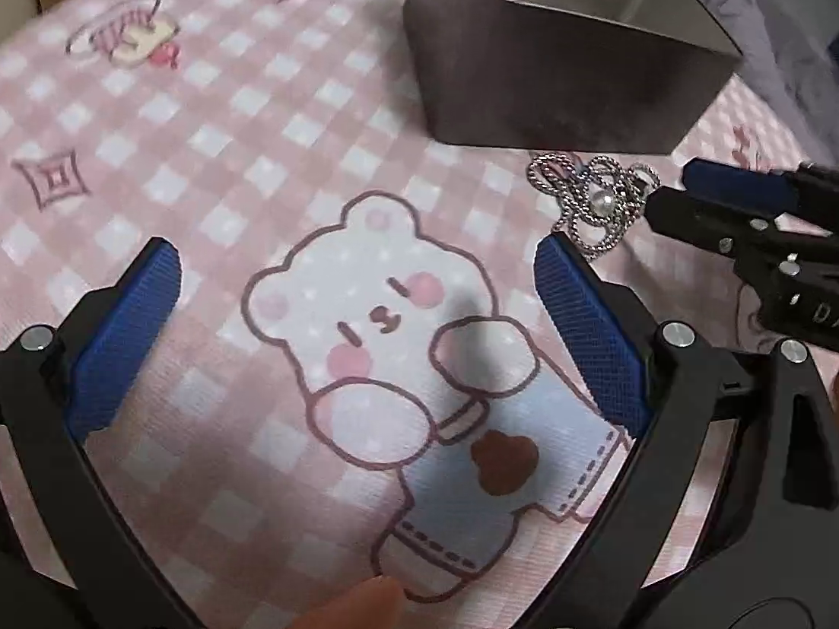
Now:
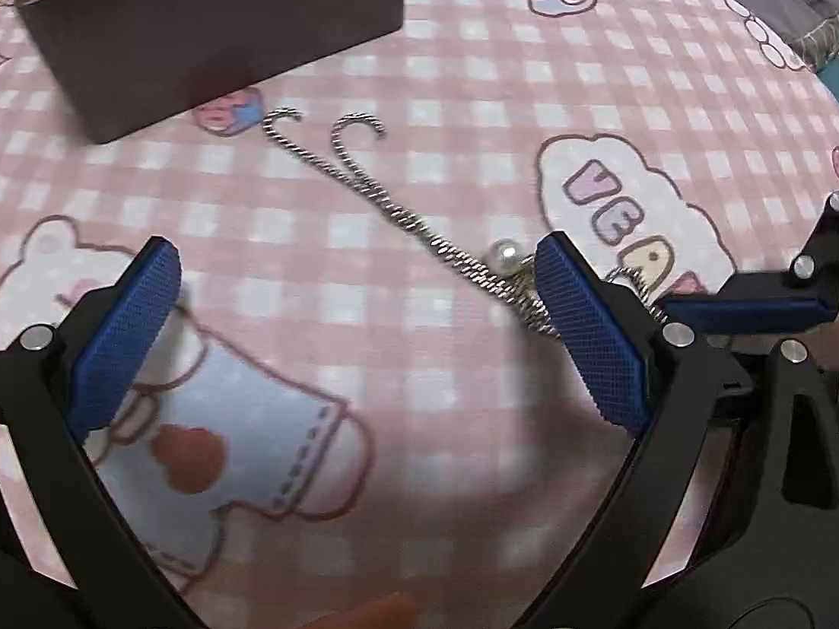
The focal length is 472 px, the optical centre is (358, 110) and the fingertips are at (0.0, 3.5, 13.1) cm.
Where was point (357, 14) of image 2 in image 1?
[653, 133]
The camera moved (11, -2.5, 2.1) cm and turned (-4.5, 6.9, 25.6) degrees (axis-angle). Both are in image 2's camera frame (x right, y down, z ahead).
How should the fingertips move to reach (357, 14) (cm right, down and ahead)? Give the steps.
In image 1: (653, 133)
Lens distortion: too large to triangulate
Depth ≈ 18.4 cm
Right of the camera = (x - centre x) * depth / focal length = (357 - 358) * 18.4 / 472 = 0.0 cm
Down from the camera = (y - centre y) * depth / focal length = (14 - 110) * 18.4 / 472 = -3.7 cm
From the fingertips = (right, down, depth) - fingertips = (0.0, -3.7, 18.4) - (0.0, 3.5, 13.1) = (0.0, -7.2, 5.3) cm
Between the fingers? no
